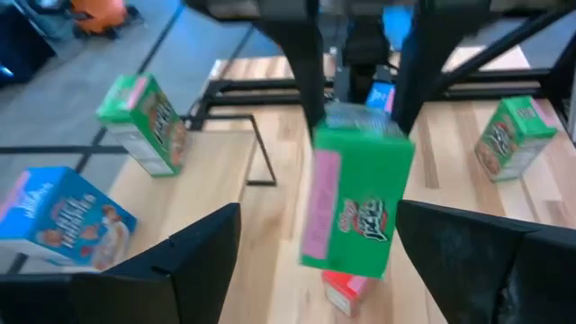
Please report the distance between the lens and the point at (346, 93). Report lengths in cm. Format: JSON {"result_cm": 64.2}
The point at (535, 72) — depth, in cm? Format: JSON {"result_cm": 58.9}
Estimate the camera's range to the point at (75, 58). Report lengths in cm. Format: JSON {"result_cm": 268.6}
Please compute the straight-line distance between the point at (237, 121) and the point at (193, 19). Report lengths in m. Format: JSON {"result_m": 2.579}
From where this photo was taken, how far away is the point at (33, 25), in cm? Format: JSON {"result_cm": 253.3}
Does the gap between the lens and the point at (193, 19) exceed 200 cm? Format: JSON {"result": true}
